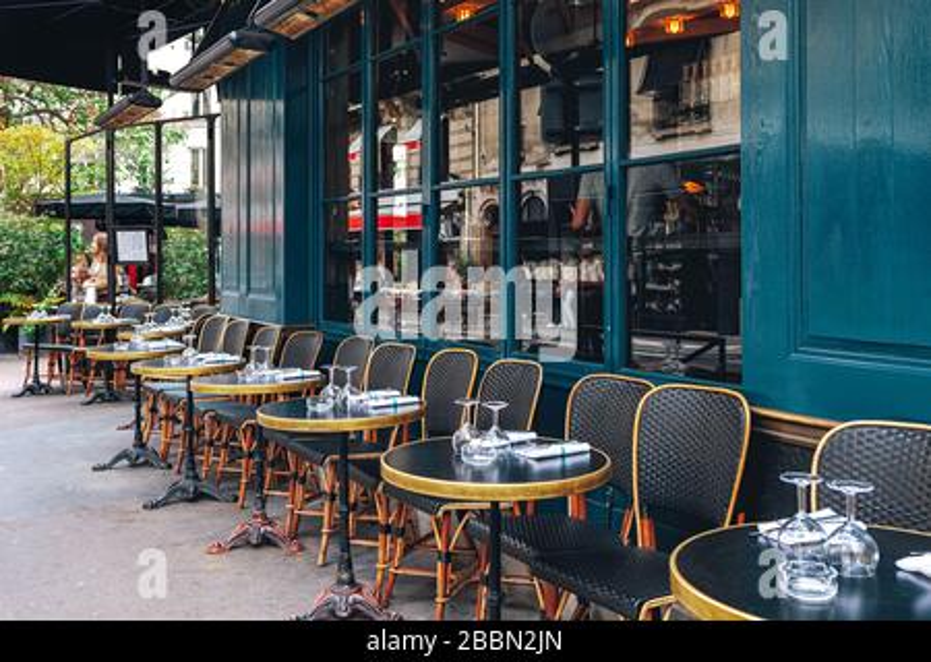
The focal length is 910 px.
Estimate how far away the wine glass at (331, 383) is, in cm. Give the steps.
Endpoints: (336, 365), (328, 402)
Physical size ≈ 17.9 cm
Apparent size = √((336 − 328)² + (402 − 365)²) = 38 px
Depth = focal length × physical size ÷ apparent size = 910 × 17.9 ÷ 38 = 428.7 cm
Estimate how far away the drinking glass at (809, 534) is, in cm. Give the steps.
Endpoints: (798, 472), (811, 603)
Physical size ≈ 28.3 cm
Apparent size = √((811 − 798)² + (603 − 472)²) = 132 px
Depth = focal length × physical size ÷ apparent size = 910 × 28.3 ÷ 132 = 195.1 cm
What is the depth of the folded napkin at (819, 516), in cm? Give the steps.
Endpoints: (760, 536), (844, 518)
Physical size ≈ 20.6 cm
Apparent size = √((844 − 760)² + (536 − 518)²) = 86 px
Depth = focal length × physical size ÷ apparent size = 910 × 20.6 ÷ 86 = 218.0 cm
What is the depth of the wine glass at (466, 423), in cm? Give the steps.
Endpoints: (465, 398), (460, 455)
Physical size ≈ 20.6 cm
Apparent size = √((465 − 460)² + (455 − 398)²) = 57 px
Depth = focal length × physical size ÷ apparent size = 910 × 20.6 ÷ 57 = 328.9 cm
